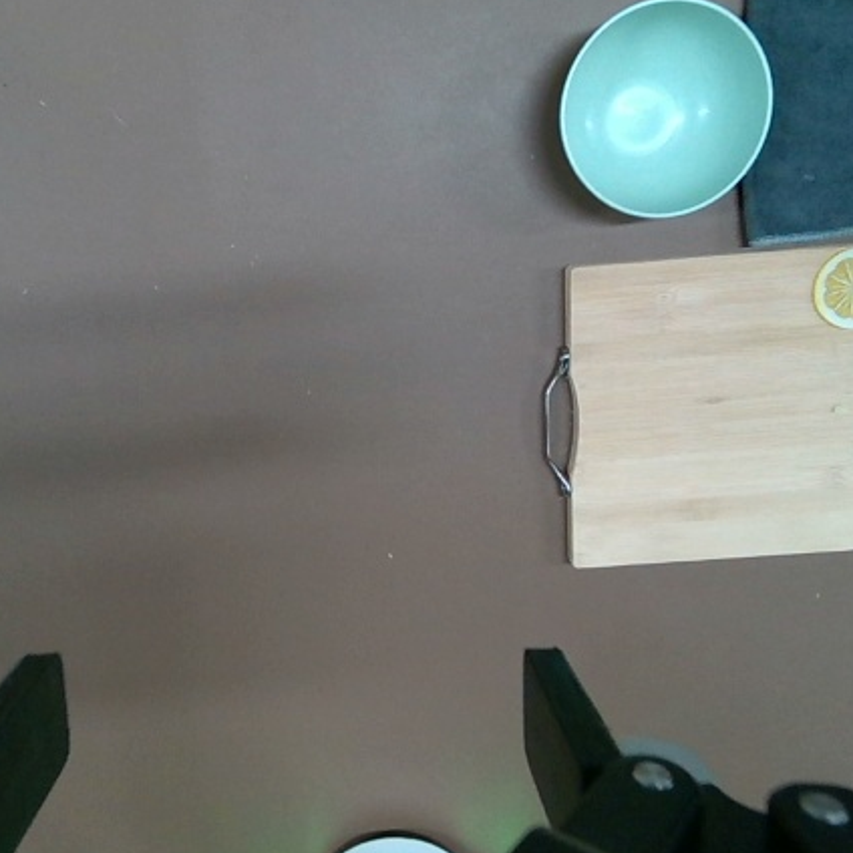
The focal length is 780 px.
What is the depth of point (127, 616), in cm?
63.7
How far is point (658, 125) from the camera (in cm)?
52.7
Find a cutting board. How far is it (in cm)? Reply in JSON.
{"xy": [735, 421], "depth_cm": 57.6}
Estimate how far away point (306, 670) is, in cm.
64.6
